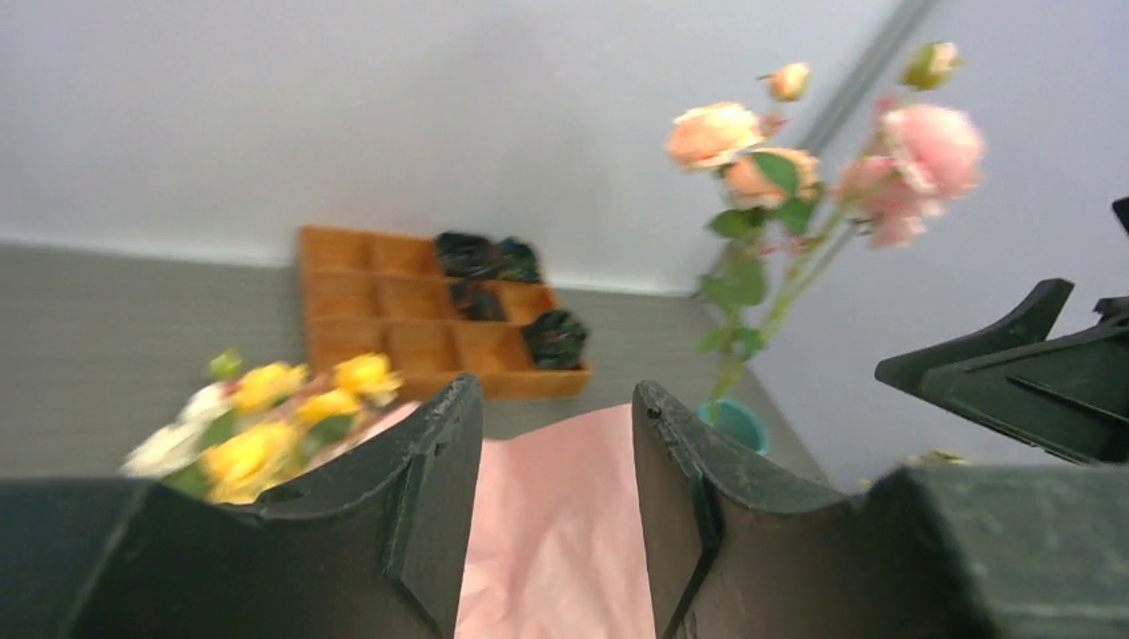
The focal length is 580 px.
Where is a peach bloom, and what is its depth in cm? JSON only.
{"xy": [715, 133], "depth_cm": 47.9}
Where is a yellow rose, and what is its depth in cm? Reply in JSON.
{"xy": [248, 465], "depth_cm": 45.4}
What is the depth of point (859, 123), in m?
0.901
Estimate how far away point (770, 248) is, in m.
0.493
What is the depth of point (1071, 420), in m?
0.250
